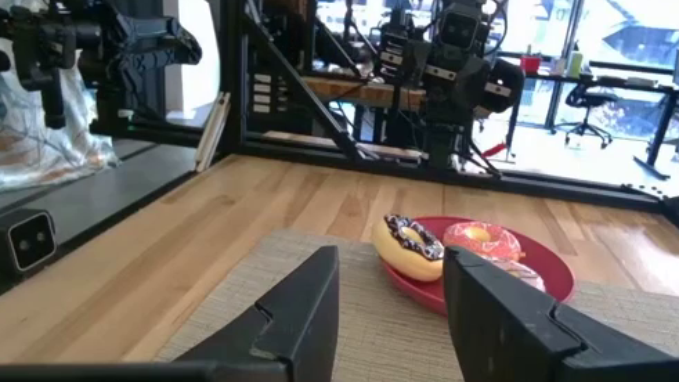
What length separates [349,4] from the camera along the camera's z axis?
12.079ft

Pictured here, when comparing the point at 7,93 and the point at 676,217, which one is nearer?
the point at 676,217

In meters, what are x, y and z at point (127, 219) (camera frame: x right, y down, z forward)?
(-0.247, 0.033, 0.534)

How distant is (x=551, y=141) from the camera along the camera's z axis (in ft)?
11.979

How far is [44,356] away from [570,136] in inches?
158.26

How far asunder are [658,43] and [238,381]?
439.8cm

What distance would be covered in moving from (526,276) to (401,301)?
0.121 meters

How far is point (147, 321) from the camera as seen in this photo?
1.202 feet

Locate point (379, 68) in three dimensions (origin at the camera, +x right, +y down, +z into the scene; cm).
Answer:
(5.3, -16.0, 58.9)

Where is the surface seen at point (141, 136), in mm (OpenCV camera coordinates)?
(-366, -101, 847)

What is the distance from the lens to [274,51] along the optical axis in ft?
2.416

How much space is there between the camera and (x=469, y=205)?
66.5 cm

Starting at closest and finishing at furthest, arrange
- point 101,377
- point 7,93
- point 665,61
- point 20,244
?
point 101,377 → point 20,244 → point 7,93 → point 665,61

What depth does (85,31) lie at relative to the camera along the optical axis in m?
0.729

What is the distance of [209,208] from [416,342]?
0.333m

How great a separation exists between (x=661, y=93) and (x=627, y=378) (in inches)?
168.14

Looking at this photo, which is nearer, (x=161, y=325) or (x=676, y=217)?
(x=161, y=325)

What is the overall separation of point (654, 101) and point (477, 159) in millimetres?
3574

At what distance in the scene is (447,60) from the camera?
0.566 metres

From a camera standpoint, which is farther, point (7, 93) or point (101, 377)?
point (7, 93)

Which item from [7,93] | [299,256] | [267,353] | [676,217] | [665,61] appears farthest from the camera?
[665,61]

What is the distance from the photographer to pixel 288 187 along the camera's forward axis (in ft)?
2.210

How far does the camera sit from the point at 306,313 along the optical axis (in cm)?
7.1
